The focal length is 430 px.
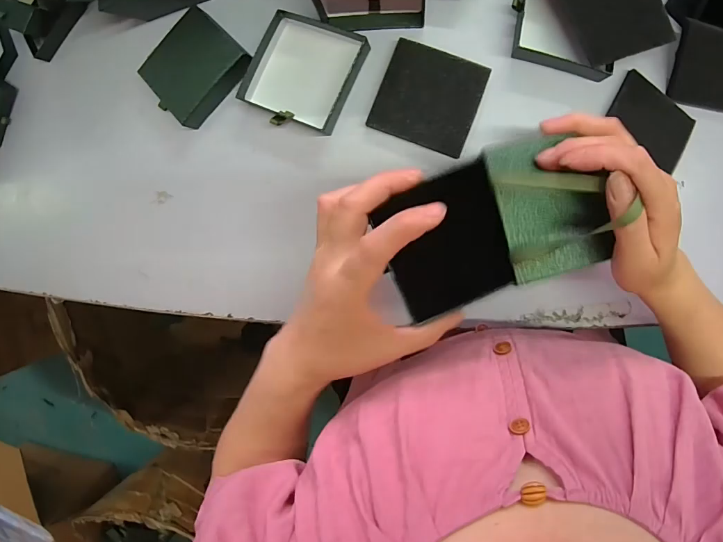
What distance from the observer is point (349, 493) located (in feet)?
0.73

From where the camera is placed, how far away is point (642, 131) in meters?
0.31

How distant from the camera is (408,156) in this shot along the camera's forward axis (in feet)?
1.14

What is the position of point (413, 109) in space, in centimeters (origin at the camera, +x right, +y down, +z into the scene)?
(4.2, -13.4, 33.5)

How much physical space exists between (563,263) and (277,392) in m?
0.22

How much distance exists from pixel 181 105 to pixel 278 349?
23.8cm

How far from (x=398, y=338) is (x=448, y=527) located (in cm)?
12.4

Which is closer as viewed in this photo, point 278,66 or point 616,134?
point 616,134

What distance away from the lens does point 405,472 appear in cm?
22.0

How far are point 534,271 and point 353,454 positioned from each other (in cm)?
16.5

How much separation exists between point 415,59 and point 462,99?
2.09 inches

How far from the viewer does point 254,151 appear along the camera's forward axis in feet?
1.21

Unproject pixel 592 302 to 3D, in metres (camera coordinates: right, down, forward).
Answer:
(0.213, 0.032, 0.355)

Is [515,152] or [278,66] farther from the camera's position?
[278,66]

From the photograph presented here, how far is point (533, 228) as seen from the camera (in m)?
0.26

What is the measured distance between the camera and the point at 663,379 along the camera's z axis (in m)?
0.23

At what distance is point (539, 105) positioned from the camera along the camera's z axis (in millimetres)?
327

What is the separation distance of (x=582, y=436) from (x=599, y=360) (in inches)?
2.45

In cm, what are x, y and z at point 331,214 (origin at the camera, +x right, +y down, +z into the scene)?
(-1.9, -3.5, 26.6)

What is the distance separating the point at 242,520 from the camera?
0.748 ft
